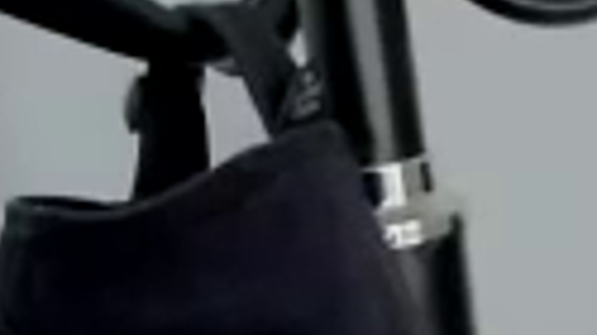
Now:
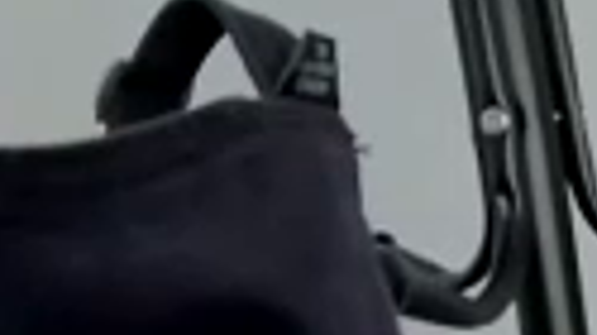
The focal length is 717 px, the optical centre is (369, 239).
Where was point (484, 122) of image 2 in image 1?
out of view
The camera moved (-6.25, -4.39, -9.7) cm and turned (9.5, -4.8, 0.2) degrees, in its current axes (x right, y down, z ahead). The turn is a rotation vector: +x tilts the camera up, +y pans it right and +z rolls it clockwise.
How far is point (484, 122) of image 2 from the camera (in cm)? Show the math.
Match in image 1: out of view, so can't triangulate
Depth ~ 29.0 cm
